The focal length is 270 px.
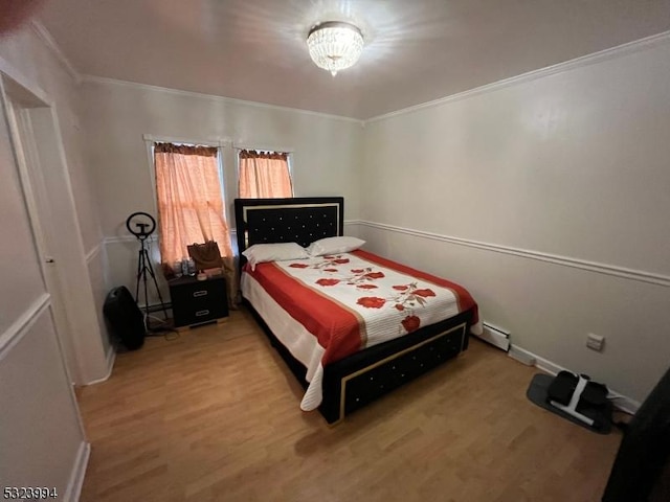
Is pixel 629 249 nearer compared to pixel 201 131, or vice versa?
pixel 629 249

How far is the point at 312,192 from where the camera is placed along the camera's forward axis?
386cm

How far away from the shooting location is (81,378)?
2.05 m

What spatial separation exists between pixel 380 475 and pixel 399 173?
10.3 feet

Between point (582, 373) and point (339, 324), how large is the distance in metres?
2.03

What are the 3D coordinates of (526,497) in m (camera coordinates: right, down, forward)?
(0.97, 1.26, 1.38)

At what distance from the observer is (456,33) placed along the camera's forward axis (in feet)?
5.53

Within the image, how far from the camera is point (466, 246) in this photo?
2.88 m

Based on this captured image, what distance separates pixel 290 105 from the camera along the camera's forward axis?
3258 millimetres

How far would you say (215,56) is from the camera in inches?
79.7

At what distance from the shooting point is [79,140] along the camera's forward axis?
2.28 metres

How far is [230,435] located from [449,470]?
130 centimetres

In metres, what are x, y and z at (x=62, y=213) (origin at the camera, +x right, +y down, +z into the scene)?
(-1.86, -0.25, 1.84)

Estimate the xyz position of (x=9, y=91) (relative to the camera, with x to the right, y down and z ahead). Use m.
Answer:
(-1.70, -0.84, 1.42)

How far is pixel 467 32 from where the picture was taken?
1.67 m

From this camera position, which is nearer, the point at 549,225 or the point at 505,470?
the point at 505,470

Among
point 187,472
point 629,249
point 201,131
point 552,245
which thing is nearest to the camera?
point 187,472

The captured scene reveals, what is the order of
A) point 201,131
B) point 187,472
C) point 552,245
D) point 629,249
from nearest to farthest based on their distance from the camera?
1. point 187,472
2. point 629,249
3. point 552,245
4. point 201,131

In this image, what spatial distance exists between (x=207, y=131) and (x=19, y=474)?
2.95 metres

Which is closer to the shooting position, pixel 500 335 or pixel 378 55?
pixel 378 55

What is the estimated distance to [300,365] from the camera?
2.05m

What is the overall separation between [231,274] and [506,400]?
2979 millimetres

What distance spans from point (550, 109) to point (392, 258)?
7.59ft
